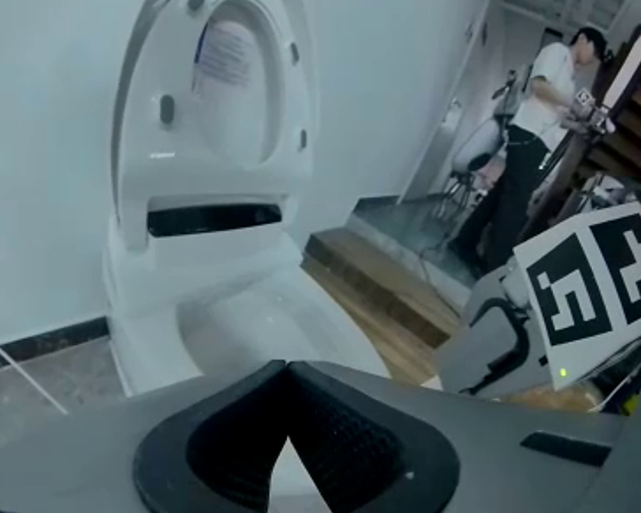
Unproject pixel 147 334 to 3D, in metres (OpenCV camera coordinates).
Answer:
(-0.241, 0.116, 0.326)

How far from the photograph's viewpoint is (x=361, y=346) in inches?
20.43

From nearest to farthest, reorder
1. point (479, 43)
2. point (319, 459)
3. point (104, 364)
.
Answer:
point (319, 459), point (104, 364), point (479, 43)

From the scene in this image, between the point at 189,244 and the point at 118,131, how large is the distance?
0.203m

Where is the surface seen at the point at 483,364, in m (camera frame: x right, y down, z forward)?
(0.148, 0.098, 0.222)

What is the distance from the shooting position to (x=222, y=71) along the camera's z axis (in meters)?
0.398

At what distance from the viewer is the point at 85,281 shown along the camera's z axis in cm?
50.0

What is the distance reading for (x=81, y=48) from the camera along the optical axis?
0.252 metres

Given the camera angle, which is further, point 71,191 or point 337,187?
point 337,187

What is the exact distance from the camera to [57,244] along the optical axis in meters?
0.400

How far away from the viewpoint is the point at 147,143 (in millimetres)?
275

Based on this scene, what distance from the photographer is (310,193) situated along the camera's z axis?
110.2 cm

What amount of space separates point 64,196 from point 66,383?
48.9cm

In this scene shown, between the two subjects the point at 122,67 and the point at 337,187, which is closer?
the point at 122,67

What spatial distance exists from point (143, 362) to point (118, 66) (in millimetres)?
385

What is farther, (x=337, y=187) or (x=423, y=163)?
(x=423, y=163)

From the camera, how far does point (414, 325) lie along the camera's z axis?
3.766 ft

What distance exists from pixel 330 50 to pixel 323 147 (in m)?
0.357

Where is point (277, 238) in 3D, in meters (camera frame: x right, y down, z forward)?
(-0.096, -0.039, 0.592)

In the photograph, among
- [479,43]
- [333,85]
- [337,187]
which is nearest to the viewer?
[333,85]

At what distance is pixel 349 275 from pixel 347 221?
442 millimetres

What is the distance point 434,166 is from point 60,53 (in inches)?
113.00

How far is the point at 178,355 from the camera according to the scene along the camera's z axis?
32.7cm
